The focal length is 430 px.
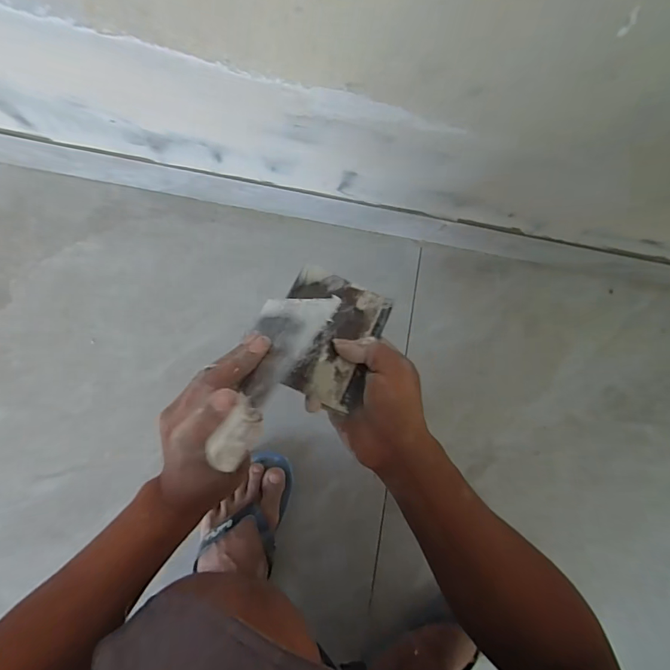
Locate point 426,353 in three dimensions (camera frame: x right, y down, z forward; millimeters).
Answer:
(133, 27, 614)

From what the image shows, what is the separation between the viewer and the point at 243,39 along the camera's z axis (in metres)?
0.25

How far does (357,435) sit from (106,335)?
15.27 inches

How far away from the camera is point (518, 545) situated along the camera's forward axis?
340 millimetres

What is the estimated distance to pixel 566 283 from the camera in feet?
2.09

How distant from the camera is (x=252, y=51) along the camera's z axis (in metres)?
0.26

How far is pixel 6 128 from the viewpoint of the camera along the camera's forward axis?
419mm

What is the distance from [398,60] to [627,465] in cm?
63.6

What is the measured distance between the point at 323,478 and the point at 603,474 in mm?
410

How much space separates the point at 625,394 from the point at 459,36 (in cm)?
61.6

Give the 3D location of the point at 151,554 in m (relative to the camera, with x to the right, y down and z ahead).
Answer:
(-0.143, 0.171, 0.331)

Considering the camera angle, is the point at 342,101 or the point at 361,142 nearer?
the point at 342,101

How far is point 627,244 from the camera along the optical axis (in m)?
0.50

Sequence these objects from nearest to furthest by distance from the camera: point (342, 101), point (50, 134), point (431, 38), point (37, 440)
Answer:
point (431, 38), point (342, 101), point (50, 134), point (37, 440)

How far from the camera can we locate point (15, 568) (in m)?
0.53

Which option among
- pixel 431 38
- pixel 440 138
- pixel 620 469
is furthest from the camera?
pixel 620 469

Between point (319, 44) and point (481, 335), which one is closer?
point (319, 44)

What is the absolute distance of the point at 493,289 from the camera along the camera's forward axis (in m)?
0.63

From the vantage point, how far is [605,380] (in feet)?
2.08

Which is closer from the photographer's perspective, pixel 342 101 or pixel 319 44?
pixel 319 44

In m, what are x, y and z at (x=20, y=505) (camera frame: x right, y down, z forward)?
(-0.401, 0.217, 0.542)

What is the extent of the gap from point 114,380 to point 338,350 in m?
0.36

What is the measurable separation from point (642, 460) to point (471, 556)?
43.6cm
